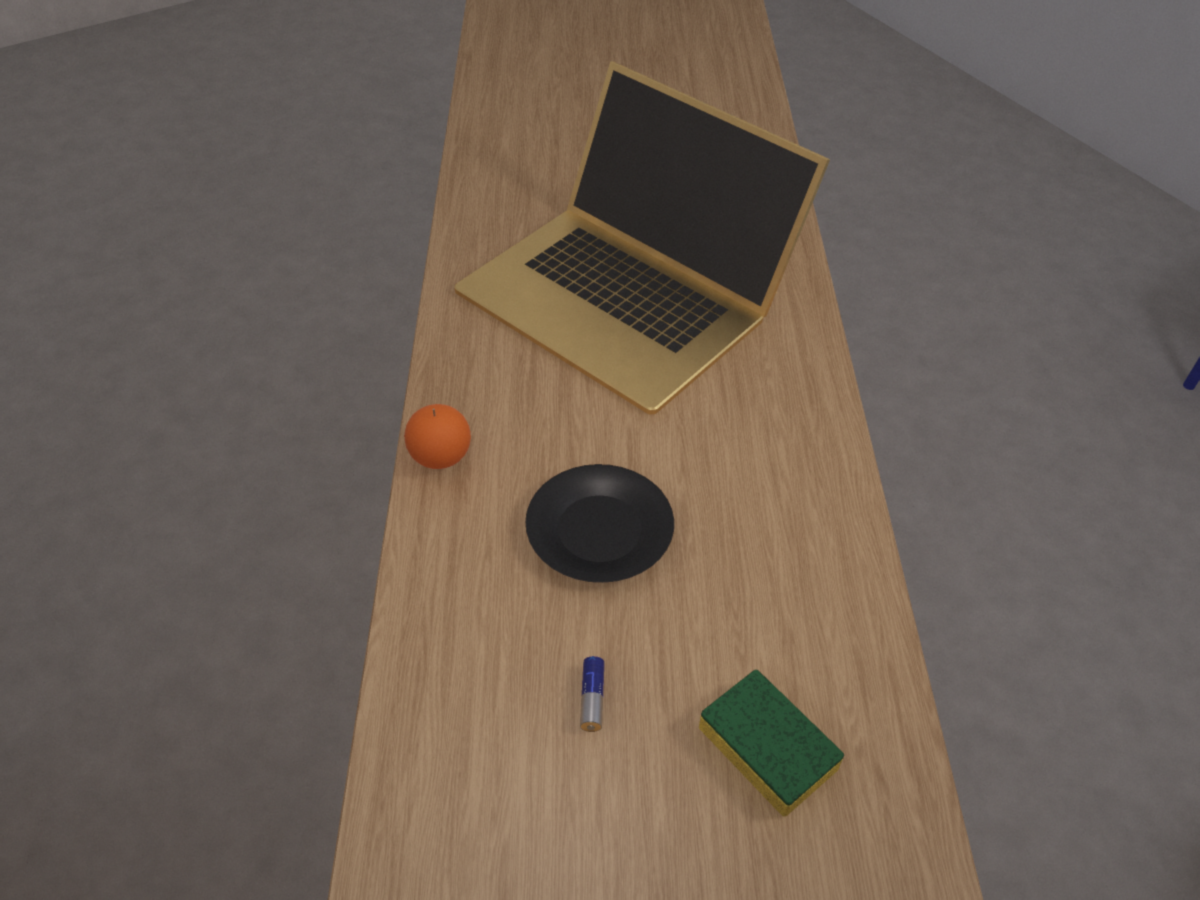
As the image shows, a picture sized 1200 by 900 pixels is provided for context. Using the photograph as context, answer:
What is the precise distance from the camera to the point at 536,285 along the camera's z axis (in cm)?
141.3

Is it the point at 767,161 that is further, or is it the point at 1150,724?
the point at 1150,724

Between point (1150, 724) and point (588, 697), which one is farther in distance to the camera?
point (1150, 724)

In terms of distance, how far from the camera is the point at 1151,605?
7.172ft

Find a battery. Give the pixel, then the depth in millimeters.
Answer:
(592,694), 1003 millimeters

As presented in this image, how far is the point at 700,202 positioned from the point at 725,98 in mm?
451

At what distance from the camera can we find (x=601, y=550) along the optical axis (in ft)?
3.727

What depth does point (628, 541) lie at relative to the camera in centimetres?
114.4

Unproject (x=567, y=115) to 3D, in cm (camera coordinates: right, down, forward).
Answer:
(-5.3, -54.3, 171.5)

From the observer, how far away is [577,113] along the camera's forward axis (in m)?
1.719

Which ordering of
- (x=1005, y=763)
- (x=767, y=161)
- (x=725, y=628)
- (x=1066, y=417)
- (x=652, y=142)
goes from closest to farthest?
(x=725, y=628)
(x=767, y=161)
(x=652, y=142)
(x=1005, y=763)
(x=1066, y=417)

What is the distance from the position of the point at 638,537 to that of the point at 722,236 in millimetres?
461

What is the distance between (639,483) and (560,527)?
0.104m

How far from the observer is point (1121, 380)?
262.6 cm

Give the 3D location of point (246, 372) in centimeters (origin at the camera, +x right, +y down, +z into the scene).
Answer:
(-86.9, -19.1, 259.5)

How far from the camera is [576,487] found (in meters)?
1.185

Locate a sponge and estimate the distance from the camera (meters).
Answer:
(770, 742), 0.963 meters

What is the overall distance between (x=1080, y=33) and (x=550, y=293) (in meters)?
2.572

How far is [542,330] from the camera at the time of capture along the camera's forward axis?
1354 mm
